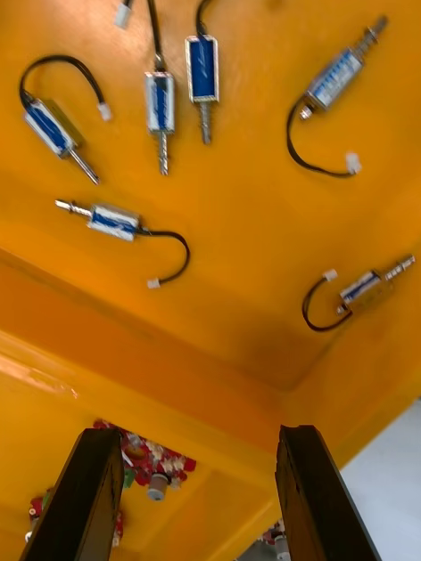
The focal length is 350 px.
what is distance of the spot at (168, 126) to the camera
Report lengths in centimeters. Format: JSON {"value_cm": 19.1}
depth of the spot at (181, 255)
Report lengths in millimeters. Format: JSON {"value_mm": 237}
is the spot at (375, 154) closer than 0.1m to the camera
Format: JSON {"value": false}
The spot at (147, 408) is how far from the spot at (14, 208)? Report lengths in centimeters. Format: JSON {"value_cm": 15.5}
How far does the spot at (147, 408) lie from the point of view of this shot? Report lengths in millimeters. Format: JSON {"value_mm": 209}
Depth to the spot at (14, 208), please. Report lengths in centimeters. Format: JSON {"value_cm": 22.5}
